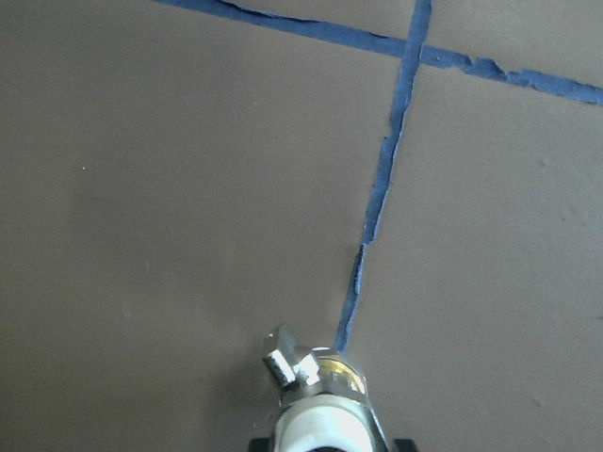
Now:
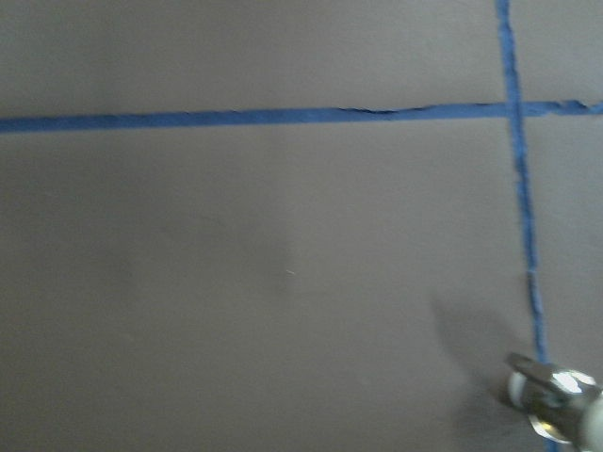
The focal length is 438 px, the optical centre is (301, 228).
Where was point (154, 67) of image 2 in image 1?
out of view
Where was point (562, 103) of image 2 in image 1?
[475, 60]
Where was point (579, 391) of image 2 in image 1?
[317, 379]
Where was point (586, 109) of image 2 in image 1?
[500, 75]
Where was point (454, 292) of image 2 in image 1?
[269, 241]
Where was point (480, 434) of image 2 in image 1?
[243, 409]
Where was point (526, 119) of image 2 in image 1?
[423, 67]
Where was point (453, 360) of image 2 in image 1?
[242, 317]
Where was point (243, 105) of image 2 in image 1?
out of view
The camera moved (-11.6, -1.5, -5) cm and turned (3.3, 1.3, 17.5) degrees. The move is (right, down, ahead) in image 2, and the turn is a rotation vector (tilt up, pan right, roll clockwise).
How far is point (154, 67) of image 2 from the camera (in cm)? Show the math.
In image 1: out of view, so can't triangulate
Depth ≈ 29.3 cm
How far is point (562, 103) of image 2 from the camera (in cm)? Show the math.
In image 1: (475, 60)
Lens distortion: small
Corrected for the turn = (475, 60) rotated by (-3.3, -1.3, -17.5) degrees = (407, 48)
Shift in x = 407 - 562 = -155 px
Pixels from centre = 407 - 301 = 106 px
Depth = (focal length · move right - pixels from centre · move ahead) / shift = (438 · (-11.6) - 106 · (-5)) / (-155) = (-5080.8 - (-530)) / (-155) = -4550.8 / (-155) = 29.4 cm
